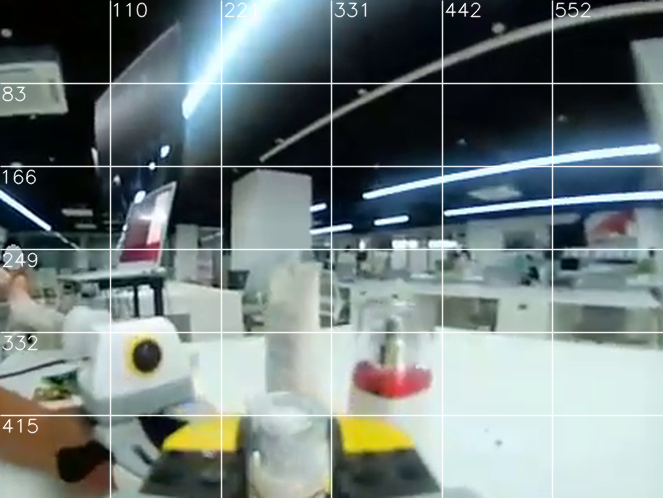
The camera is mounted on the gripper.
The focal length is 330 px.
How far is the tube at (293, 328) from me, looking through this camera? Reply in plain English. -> The camera is separated from the tube at (293, 328) by 0.21m.
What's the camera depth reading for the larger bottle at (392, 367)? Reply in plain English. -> Along the camera's viewing axis, the larger bottle at (392, 367) is 0.16m out.
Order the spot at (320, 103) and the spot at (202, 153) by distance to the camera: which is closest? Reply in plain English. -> For the spot at (320, 103) versus the spot at (202, 153), closer to the camera is the spot at (320, 103).
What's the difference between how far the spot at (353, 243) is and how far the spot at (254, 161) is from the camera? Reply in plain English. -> The depth offset of the spot at (353, 243) relative to the spot at (254, 161) is 0.93m.
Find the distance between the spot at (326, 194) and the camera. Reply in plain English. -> The z-distance from the camera to the spot at (326, 194) is 6.05m.
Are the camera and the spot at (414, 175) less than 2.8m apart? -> No.
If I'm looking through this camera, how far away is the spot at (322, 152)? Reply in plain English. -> The camera sees the spot at (322, 152) at a depth of 4.78m.
